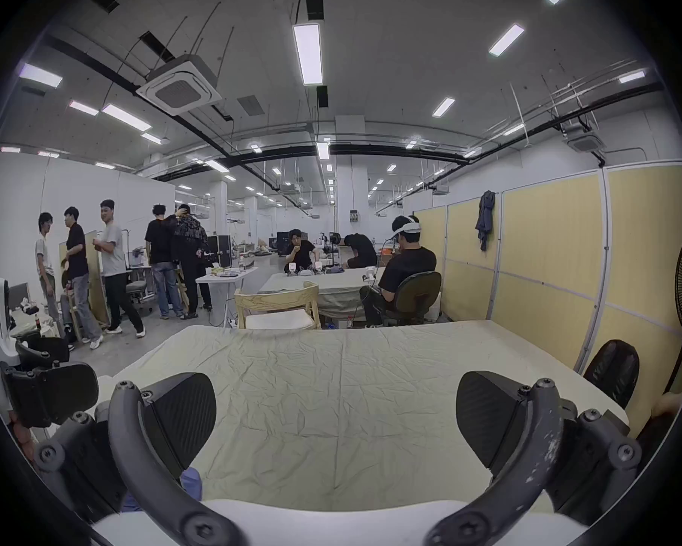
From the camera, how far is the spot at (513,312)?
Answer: Its depth is about 51 inches.
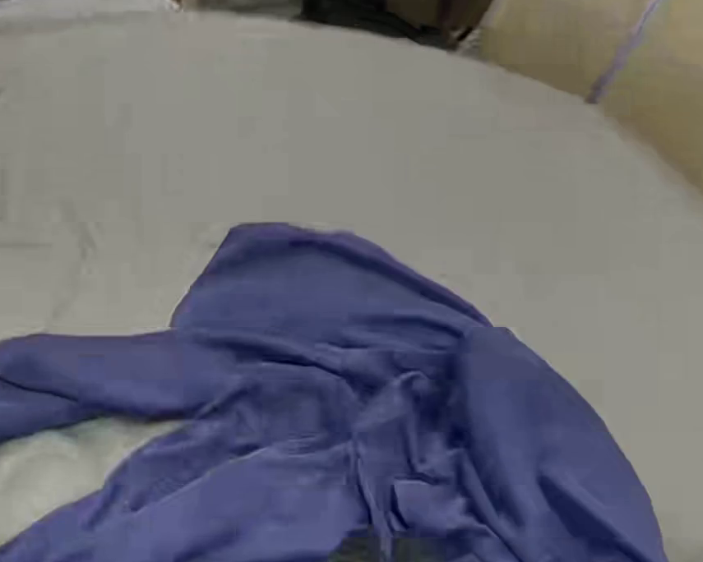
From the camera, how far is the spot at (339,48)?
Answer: Its depth is about 30 inches.
